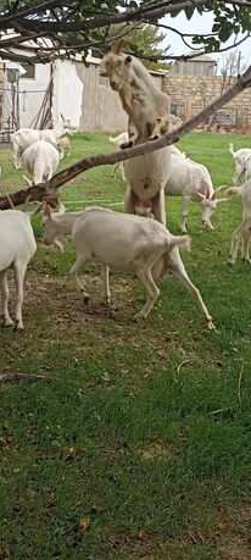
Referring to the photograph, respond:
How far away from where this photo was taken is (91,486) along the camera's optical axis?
3592mm

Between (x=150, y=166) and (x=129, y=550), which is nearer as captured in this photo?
(x=129, y=550)

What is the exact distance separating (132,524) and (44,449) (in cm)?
79

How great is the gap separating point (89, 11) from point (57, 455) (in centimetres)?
265

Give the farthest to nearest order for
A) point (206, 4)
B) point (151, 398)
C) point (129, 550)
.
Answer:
point (151, 398), point (206, 4), point (129, 550)

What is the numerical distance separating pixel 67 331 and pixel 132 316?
27.5 inches

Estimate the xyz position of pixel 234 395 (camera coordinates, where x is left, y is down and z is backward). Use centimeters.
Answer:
(-76, 79, -454)

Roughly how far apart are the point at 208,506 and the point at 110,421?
0.94 m

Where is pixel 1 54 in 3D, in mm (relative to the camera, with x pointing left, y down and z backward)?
(756, -1373, -3845)

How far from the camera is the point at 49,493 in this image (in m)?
3.51

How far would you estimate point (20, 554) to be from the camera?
10.2ft

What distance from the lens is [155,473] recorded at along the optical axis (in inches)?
145

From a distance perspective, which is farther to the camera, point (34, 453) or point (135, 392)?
point (135, 392)

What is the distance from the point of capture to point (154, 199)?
7044mm

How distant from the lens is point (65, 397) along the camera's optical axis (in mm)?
4478

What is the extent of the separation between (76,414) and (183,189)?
5.88 metres

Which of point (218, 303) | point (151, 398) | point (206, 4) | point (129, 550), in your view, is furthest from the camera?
point (218, 303)

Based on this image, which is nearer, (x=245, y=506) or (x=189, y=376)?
(x=245, y=506)

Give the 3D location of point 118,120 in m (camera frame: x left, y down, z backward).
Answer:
(0.34, -7.75, -30.71)

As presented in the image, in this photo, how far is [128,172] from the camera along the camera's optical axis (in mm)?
6838

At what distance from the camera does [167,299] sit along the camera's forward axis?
6.61 metres

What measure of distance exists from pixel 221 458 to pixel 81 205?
7.44 meters

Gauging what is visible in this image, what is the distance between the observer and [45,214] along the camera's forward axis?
635 centimetres
